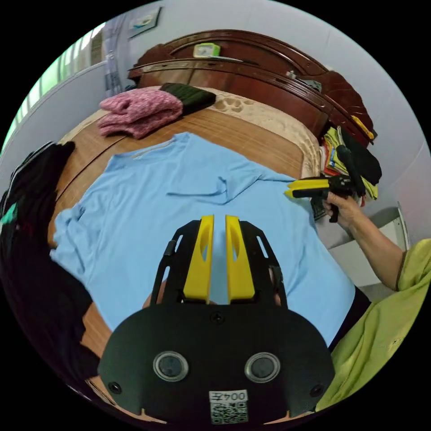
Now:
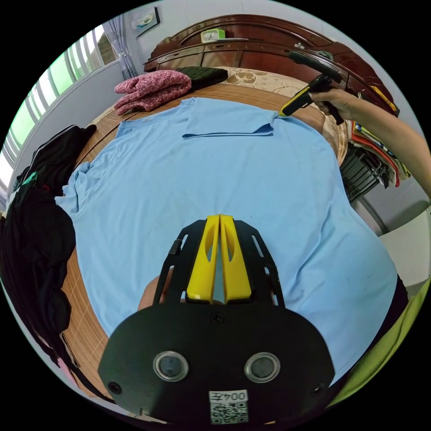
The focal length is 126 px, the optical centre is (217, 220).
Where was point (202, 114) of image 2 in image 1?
[202, 162]
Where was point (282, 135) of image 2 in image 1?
[272, 192]
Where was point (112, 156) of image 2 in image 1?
[107, 199]
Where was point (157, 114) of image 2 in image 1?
[150, 149]
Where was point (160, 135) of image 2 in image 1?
[161, 184]
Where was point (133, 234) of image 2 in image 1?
hidden
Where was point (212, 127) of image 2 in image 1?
[215, 183]
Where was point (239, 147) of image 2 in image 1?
[242, 211]
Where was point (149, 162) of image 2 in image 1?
[160, 221]
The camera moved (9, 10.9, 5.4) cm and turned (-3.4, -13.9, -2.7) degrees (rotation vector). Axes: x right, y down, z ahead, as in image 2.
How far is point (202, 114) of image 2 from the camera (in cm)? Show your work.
In image 1: (202, 162)
Lens distortion: too large to triangulate
Estimated depth ≈ 28.7 cm
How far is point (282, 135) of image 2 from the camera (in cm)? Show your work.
In image 1: (272, 192)
Lens distortion: too large to triangulate
Estimated depth ≈ 23.7 cm
